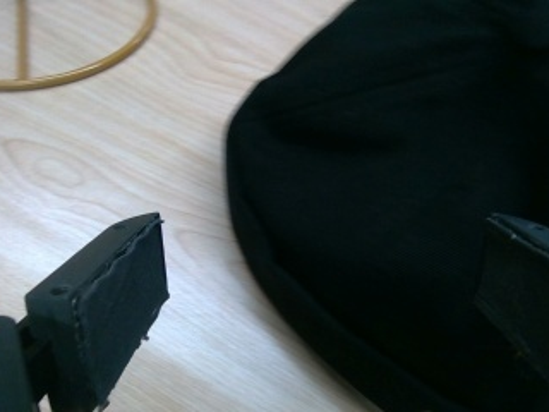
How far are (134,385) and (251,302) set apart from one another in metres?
0.05

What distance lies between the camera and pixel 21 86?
8.01 inches

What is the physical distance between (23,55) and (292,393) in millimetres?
231

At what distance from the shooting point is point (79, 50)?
22.7cm

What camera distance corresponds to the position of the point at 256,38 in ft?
0.85

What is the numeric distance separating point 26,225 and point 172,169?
68 mm

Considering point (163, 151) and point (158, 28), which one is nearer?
point (163, 151)

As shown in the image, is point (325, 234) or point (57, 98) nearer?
point (325, 234)

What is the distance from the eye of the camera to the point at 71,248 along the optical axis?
165mm

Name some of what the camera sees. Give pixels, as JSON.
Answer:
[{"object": "black cap", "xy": [441, 172]}]

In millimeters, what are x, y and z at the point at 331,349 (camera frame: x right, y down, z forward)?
(23, 58, 150)

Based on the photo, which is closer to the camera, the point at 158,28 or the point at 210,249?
the point at 210,249

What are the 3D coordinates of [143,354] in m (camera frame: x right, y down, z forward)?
(-0.051, 0.058, 0.147)

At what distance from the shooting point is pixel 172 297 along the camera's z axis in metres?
0.16

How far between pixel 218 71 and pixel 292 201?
0.13m

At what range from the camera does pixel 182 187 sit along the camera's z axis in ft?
0.62

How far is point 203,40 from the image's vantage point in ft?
0.82

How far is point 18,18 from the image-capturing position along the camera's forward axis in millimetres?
233
